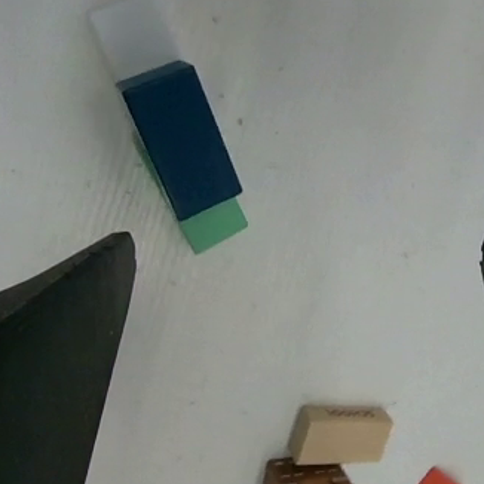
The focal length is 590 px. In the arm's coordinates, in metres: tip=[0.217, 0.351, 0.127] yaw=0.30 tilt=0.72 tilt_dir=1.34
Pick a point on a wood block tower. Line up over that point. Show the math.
Wood block tower: at (190, 171)
Spot straight below the gripper: (212, 139)
Gap right in the picture: about -0.011 m
Gap up in the picture: about -0.012 m
Picture right, in the arm's axes = (cos(yaw), sin(yaw)) = (cos(0.30), sin(0.30)) = (0.955, 0.296)
Picture up, in the arm's axes = (-sin(yaw), cos(yaw)) = (-0.296, 0.955)
Move = gap right * picture right + gap up * picture up = -0.011 * (0.955, 0.296) + (-0.012) * (-0.296, 0.955) = (-0.007, -0.015) m
New position = tip + move = (0.217, 0.351) + (-0.007, -0.015) = (0.210, 0.336) m
Distance to move = sqrt((-0.007)^2 + (-0.015)^2) = 0.017 m
Lined up before moving (within 0.02 m)? 0.017 < 0.02, so yes
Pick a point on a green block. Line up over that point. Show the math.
Green block: at (217, 226)
Spot straight below the gripper: (212, 139)
Gap right in the picture: about 0.006 m
Gap up in the picture: about -0.049 m
Picture right, in the arm's axes = (cos(yaw), sin(yaw)) = (cos(0.30), sin(0.30)) = (0.955, 0.296)
Picture up, in the arm's axes = (-sin(yaw), cos(yaw)) = (-0.296, 0.955)
Move = gap right * picture right + gap up * picture up = 0.006 * (0.955, 0.296) + (-0.049) * (-0.296, 0.955) = (0.020, -0.045) m
New position = tip + move = (0.217, 0.351) + (0.020, -0.045) = (0.237, 0.306) m
Distance to move = sqrt(0.020^2 + (-0.045)^2) = 0.049 m
Lined up before moving (within 0.02 m)? 0.049 >= 0.02, so no
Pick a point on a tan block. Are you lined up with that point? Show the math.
Tan block: at (342, 434)
Spot straight below the gripper: (212, 139)
Gap right in the picture: about 0.069 m
Gap up in the picture: about -0.186 m
Picture right, in the arm's axes = (cos(yaw), sin(yaw)) = (cos(0.30), sin(0.30)) = (0.955, 0.296)
Picture up, in the arm's axes = (-sin(yaw), cos(yaw)) = (-0.296, 0.955)
Move = gap right * picture right + gap up * picture up = 0.069 * (0.955, 0.296) + (-0.186) * (-0.296, 0.955) = (0.121, -0.157) m
New position = tip + move = (0.217, 0.351) + (0.121, -0.157) = (0.338, 0.194) m
Distance to move = sqrt(0.121^2 + (-0.157)^2) = 0.198 m
Lined up (within 0.02 m)? 0.198 >= 0.02, so no
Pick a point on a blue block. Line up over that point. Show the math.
Blue block: at (177, 128)
Spot straight below the gripper: (212, 139)
Gap right in the picture: about -0.015 m
Gap up in the picture: about 0.006 m
Picture right, in the arm's axes = (cos(yaw), sin(yaw)) = (cos(0.30), sin(0.30)) = (0.955, 0.296)
Picture up, in the arm's axes = (-sin(yaw), cos(yaw)) = (-0.296, 0.955)
Move = gap right * picture right + gap up * picture up = -0.015 * (0.955, 0.296) + 0.006 * (-0.296, 0.955) = (-0.016, 0.001) m
New position = tip + move = (0.217, 0.351) + (-0.016, 0.001) = (0.201, 0.352) m
Distance to move = sqrt((-0.016)^2 + 0.001^2) = 0.016 m
Lined up before moving (within 0.02 m)? 0.016 < 0.02, so yes
